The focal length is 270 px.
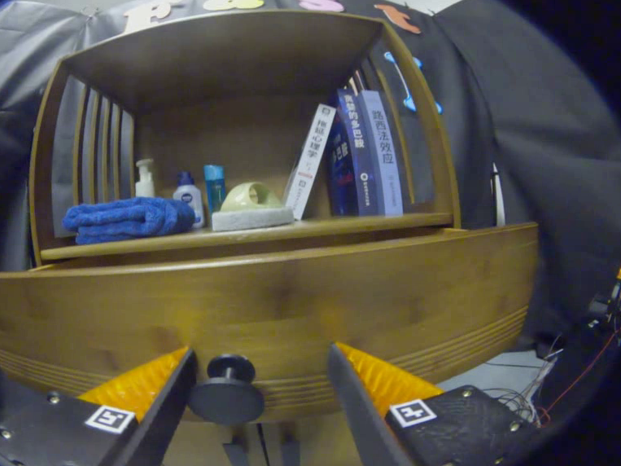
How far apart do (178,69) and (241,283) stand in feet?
1.682

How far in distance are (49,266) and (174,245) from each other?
6.99 inches

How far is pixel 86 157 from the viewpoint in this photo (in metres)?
0.325

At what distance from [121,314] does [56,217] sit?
0.312m

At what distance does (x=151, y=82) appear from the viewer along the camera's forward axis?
0.392 meters

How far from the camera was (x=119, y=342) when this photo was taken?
116 millimetres

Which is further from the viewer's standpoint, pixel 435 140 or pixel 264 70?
pixel 264 70

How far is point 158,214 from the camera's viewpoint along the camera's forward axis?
291 mm

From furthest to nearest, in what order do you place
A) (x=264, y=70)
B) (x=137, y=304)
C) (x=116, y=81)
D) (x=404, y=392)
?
(x=264, y=70), (x=116, y=81), (x=137, y=304), (x=404, y=392)

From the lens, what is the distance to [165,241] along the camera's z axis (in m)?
0.241

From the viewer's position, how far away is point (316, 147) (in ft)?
1.466

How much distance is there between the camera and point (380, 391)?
3.63 inches

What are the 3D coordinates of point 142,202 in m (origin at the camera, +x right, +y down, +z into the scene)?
(-0.210, -0.049, 0.289)

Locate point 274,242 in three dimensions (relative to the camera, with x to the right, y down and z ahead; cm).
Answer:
(-3.7, 1.1, 27.3)

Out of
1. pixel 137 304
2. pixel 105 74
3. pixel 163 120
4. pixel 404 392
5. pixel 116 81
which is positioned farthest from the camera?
pixel 163 120

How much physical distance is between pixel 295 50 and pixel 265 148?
0.282 m

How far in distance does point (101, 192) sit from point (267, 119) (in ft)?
1.393

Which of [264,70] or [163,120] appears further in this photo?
[163,120]

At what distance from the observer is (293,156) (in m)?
0.612

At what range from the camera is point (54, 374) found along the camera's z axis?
102 millimetres

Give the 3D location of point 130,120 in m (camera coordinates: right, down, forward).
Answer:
(-0.424, -0.334, 0.495)

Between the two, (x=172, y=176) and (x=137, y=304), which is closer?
(x=137, y=304)

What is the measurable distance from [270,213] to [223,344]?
0.572ft
